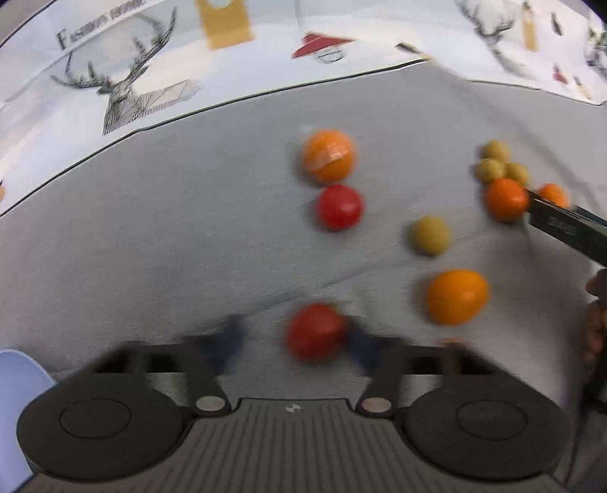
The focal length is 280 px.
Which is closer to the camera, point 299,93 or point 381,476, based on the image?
point 381,476

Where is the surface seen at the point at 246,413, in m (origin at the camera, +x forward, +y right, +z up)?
(0.057, -0.012, -0.037)

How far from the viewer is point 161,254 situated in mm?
178

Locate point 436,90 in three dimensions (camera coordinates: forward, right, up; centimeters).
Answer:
(23.9, 15.1, 17.6)

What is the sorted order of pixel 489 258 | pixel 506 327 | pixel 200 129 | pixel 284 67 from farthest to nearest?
pixel 284 67, pixel 200 129, pixel 489 258, pixel 506 327

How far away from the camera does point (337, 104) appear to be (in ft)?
0.765

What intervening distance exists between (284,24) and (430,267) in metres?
0.349

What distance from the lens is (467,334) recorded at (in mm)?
149

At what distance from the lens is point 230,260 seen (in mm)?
176

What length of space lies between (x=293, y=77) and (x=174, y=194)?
0.173 m

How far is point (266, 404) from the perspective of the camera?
61 millimetres

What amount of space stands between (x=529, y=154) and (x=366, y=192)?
210 millimetres

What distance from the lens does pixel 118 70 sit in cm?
26.0

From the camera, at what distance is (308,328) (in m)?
0.140

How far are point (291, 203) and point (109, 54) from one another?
13.05 inches

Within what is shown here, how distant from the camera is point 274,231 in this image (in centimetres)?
18.3

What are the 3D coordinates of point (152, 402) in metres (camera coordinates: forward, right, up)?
(0.055, -0.035, -0.036)

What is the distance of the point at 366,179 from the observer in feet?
0.649

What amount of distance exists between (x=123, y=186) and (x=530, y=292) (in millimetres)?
338

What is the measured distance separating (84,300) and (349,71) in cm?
32.6

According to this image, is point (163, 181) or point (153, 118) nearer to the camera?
point (163, 181)

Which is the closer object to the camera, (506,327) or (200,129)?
(506,327)

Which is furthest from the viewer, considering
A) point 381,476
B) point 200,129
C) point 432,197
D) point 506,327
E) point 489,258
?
point 200,129
